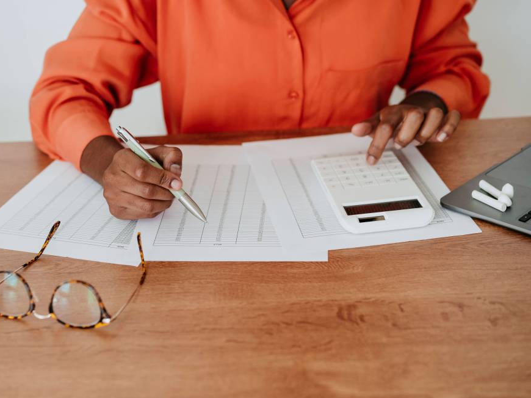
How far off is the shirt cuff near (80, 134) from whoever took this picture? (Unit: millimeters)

about 772 mm

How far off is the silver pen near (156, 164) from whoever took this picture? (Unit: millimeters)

about 667 mm

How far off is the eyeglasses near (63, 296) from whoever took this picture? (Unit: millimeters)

about 567 mm

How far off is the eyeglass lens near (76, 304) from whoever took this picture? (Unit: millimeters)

about 565 mm

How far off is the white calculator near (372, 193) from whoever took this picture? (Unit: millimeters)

about 681 mm

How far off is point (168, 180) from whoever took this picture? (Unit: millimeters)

about 646 mm

